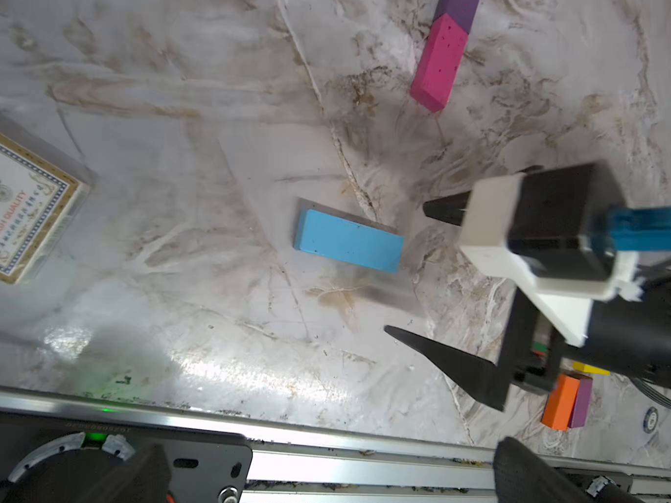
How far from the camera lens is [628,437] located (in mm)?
493

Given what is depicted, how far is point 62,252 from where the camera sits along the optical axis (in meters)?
0.183

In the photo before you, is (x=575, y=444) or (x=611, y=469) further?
(x=611, y=469)

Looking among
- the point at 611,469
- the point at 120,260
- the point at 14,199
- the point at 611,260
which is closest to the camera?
the point at 611,260

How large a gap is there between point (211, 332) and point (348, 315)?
105mm

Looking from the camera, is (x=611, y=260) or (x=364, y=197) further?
(x=364, y=197)

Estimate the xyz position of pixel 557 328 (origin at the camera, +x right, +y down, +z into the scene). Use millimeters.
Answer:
(111, 36, 165)

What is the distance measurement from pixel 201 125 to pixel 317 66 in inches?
3.64

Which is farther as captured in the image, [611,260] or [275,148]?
[275,148]

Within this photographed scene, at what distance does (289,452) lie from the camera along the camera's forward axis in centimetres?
25.2

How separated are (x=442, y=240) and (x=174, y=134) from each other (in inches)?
9.00

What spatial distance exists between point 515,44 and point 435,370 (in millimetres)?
301

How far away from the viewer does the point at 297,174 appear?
24.0 cm

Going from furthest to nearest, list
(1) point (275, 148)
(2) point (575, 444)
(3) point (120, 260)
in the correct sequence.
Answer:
(2) point (575, 444) → (1) point (275, 148) → (3) point (120, 260)

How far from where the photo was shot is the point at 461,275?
1.042 ft

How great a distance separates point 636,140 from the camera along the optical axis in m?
0.433

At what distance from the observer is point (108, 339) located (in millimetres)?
195

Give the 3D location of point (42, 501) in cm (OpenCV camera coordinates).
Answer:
(-14.7, 11.8, 15.7)

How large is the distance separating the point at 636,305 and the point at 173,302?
255mm

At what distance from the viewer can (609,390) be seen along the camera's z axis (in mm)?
457

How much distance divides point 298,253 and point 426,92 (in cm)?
15.7

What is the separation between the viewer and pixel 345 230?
0.797 ft

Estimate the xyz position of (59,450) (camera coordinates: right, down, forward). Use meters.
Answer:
(-0.150, 0.102, 0.172)
